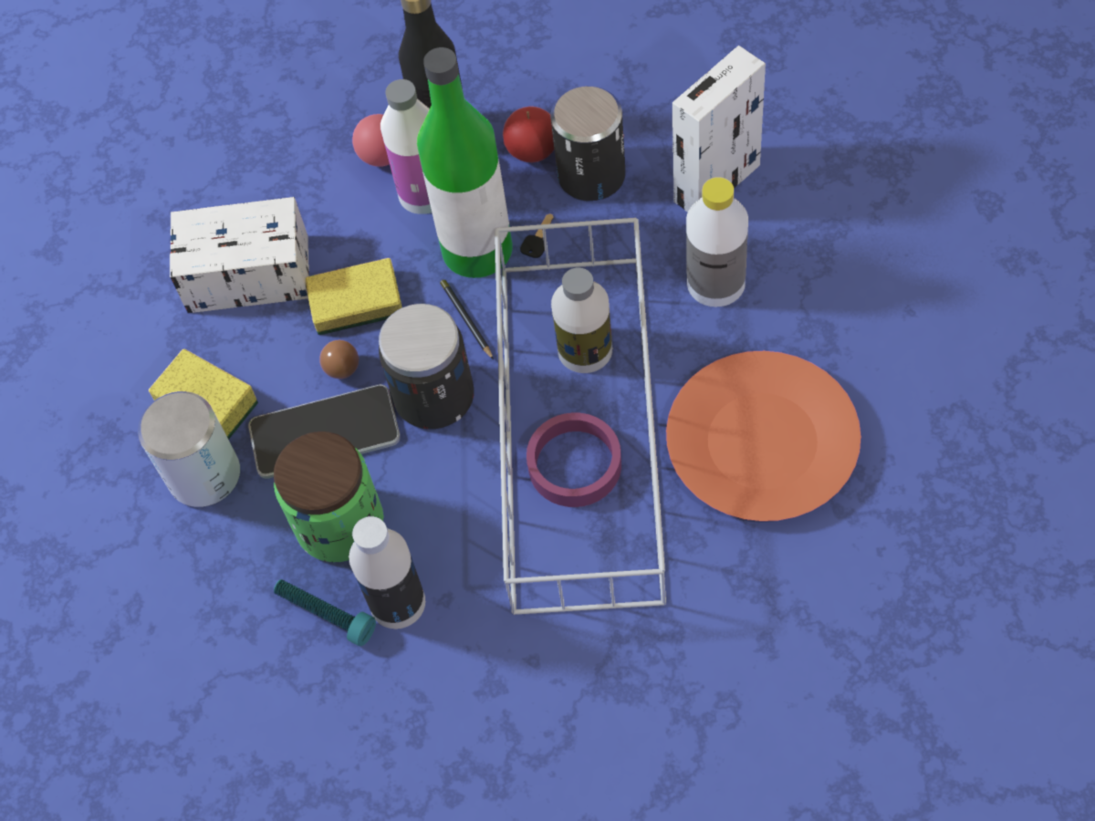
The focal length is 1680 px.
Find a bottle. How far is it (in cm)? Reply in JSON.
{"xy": [386, 574], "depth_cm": 149.0}
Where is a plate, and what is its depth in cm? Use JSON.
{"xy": [763, 435], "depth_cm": 165.6}
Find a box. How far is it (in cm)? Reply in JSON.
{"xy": [718, 126], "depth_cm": 168.6}
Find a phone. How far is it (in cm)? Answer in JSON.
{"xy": [334, 414], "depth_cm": 170.0}
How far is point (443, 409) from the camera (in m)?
1.656
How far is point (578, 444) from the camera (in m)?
1.671
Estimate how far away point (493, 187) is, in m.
1.667
